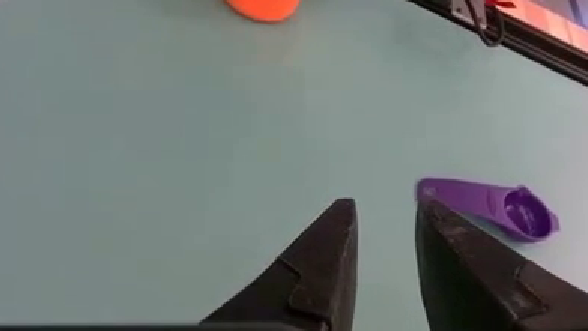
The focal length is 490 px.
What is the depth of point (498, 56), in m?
0.621
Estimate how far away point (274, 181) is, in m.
0.378
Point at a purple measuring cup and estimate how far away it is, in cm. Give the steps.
Position in the image: (506, 205)
Opposite edges: (435, 177), (557, 228)
Span in pixels = sqrt((557 - 435)^2 + (228 - 177)^2) = 132 px
Real span: about 11.9 cm
Depth = focal length * real span / span in pixels = 490 * 11.9 / 132 = 44.2 cm
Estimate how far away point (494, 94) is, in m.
0.564
